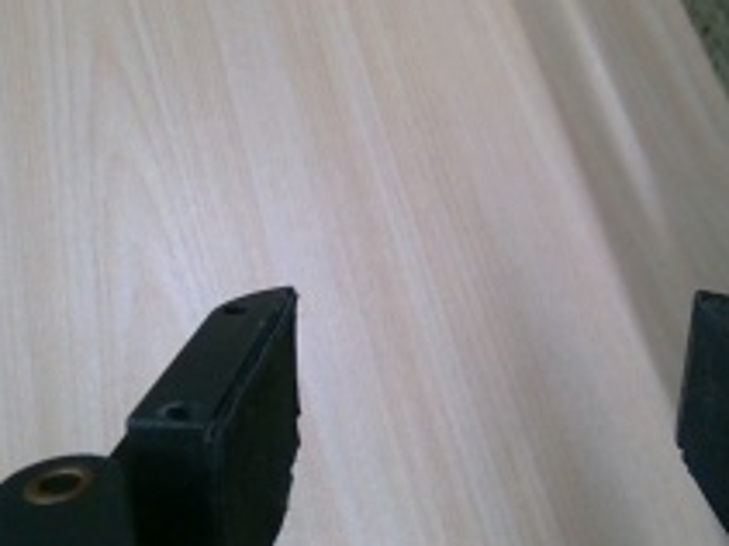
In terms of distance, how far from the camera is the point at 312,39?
0.747 ft

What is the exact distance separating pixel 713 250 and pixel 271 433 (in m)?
0.14

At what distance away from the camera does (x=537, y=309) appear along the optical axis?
18.8 centimetres

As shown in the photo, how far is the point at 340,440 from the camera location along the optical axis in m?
0.19

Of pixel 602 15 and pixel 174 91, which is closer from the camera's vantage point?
pixel 602 15

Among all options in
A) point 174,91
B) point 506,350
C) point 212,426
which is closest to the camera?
point 212,426

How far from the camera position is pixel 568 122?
202 millimetres

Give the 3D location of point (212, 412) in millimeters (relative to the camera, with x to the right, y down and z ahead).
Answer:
(-14, 13, 72)

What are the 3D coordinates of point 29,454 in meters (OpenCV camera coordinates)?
(-0.089, 0.049, 0.206)

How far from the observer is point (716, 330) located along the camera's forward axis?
0.09 metres

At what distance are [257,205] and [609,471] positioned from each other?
11.7 centimetres

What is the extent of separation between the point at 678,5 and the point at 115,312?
179 mm

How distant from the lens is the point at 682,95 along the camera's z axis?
198 mm

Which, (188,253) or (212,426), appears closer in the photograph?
(212,426)

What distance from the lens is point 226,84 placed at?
0.23 meters

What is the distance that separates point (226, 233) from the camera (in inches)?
8.42

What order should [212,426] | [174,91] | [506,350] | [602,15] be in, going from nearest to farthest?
1. [212,426]
2. [506,350]
3. [602,15]
4. [174,91]

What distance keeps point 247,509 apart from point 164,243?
0.15 meters

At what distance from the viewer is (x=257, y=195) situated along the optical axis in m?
0.21

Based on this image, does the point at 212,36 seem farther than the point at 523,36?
Yes

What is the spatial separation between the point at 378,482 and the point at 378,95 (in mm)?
108

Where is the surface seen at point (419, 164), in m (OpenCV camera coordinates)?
(0.016, -0.030, 0.208)

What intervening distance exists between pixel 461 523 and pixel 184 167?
0.13 metres
